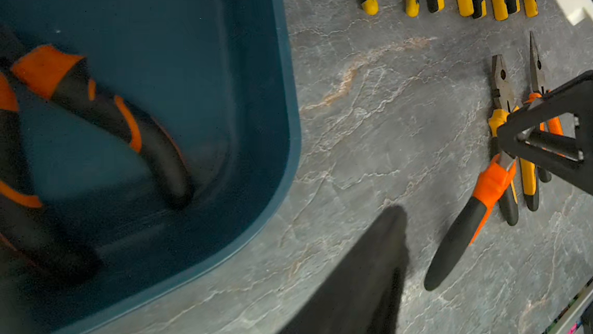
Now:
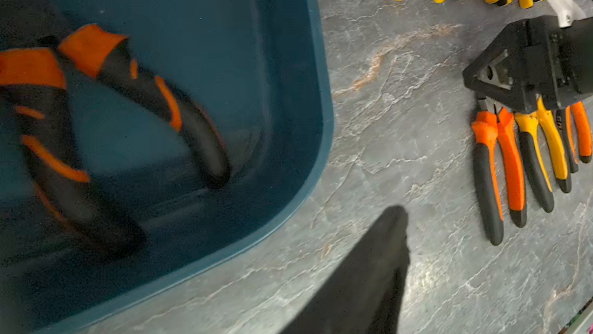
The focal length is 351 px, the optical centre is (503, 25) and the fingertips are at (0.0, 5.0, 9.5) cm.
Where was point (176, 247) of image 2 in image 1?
[133, 272]
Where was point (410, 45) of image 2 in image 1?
[383, 58]
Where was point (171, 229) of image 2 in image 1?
[128, 253]
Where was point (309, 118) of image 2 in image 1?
[276, 137]
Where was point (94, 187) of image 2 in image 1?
[47, 212]
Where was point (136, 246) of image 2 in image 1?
[91, 273]
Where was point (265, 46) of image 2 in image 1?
[231, 63]
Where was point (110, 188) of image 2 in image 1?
[63, 213]
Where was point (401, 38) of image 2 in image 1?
[374, 52]
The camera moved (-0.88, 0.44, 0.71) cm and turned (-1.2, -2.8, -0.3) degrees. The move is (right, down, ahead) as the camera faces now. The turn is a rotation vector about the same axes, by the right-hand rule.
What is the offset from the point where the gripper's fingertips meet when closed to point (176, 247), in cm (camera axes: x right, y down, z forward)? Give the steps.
In image 1: (133, 272)
Lens distortion: small
Without the rotation = (133, 272) rotated by (1.2, 2.8, 0.3) degrees = (171, 248)
Shift in x = 171 − 176 = -5 px, too small to triangulate
Estimated depth ≈ 15.8 cm
Right of the camera ≈ -14.8 cm
Down from the camera ≈ 9.4 cm
From the fingertips = (right, down, depth) − fingertips = (-14.8, 9.4, 15.8) − (0.0, 5.0, 9.5) = (-14.8, 4.4, 6.3) cm
Between the fingers? no
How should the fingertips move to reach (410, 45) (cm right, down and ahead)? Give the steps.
In image 1: (383, 58)
Lens distortion: small
Without the rotation = (383, 58) rotated by (1.2, 2.8, 0.3) degrees = (402, 50)
Shift in x = 402 − 410 = -8 px, too small to triangulate
Estimated depth ≈ 30.6 cm
Right of the camera = (x − centre x) × depth ÷ focal length = (410 − 503) × 30.6 ÷ 351 = -8.1 cm
Down from the camera = (y − centre y) × depth ÷ focal length = (45 − 25) × 30.6 ÷ 351 = 1.7 cm
From the fingertips = (right, down, depth) − fingertips = (-8.1, 1.7, 30.6) − (0.0, 5.0, 9.5) = (-8.1, -3.3, 21.1) cm
Between the fingers? no
